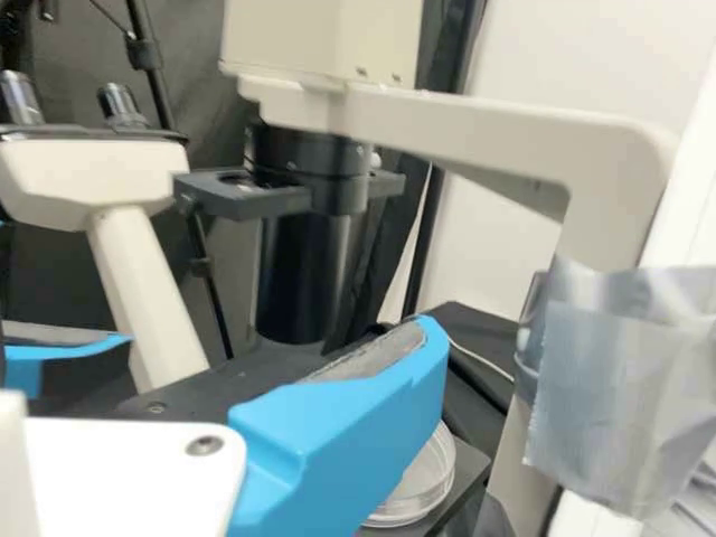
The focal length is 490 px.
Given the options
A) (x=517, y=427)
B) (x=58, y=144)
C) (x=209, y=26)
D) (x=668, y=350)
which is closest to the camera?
(x=668, y=350)

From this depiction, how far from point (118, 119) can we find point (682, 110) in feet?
2.518

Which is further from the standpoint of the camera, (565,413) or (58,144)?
(58,144)

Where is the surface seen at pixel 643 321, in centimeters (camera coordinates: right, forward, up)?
(7.5, 13.1, -1.4)

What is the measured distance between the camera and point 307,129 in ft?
0.678

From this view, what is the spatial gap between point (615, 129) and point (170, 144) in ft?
1.225

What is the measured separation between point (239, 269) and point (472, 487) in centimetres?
79.3

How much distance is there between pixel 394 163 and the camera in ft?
3.781

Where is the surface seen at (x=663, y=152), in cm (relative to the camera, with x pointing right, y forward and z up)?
(8.2, 13.4, 3.2)

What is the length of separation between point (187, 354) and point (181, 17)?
1.831ft

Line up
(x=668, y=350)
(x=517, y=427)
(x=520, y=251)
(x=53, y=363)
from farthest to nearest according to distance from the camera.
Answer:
(x=520, y=251) > (x=53, y=363) > (x=517, y=427) > (x=668, y=350)

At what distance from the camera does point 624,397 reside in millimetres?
132

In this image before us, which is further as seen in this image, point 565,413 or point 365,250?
point 365,250

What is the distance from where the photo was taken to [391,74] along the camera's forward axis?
20.8cm

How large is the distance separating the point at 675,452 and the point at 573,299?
0.153 ft

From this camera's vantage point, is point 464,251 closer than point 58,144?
No

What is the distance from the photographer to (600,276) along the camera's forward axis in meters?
0.144

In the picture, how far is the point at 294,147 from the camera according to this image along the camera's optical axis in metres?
0.213

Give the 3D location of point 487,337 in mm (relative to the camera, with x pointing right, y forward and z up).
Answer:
(248, 970, -137)

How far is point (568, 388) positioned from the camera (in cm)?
14.3

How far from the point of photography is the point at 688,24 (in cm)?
71.5

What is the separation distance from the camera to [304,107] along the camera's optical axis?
0.204 metres

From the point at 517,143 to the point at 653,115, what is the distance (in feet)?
2.467
